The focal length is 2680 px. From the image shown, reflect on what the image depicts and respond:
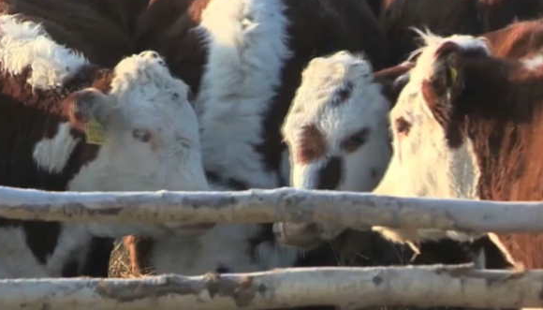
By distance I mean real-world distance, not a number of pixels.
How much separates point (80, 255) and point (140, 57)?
2.85 feet

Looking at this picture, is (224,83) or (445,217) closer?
(445,217)

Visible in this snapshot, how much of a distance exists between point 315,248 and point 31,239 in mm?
1246

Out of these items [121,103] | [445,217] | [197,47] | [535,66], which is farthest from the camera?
[197,47]

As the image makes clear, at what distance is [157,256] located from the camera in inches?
451

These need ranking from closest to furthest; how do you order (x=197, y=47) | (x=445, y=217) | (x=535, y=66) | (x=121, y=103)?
(x=445, y=217)
(x=535, y=66)
(x=121, y=103)
(x=197, y=47)

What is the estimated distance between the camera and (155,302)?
23.1 feet

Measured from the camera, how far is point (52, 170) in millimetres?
10921

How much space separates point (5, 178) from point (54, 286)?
4.13m

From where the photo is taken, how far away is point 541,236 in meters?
8.24

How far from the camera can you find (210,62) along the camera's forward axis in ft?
40.4

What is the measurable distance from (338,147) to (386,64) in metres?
2.90

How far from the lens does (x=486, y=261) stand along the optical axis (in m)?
10.2

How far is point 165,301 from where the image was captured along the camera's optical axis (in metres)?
7.02

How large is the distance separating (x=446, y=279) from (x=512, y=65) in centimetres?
204

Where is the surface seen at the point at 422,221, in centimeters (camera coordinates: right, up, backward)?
(39, -17, -693)

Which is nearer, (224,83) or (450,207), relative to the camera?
(450,207)

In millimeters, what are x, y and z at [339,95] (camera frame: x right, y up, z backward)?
(279, 246, -11012)

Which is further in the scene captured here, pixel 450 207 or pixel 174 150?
pixel 174 150

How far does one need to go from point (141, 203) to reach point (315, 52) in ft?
18.9

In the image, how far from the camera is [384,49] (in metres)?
13.9

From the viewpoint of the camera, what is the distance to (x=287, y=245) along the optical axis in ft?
35.6

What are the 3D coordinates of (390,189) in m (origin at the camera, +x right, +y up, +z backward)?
(0.44, -0.13, -9.78)
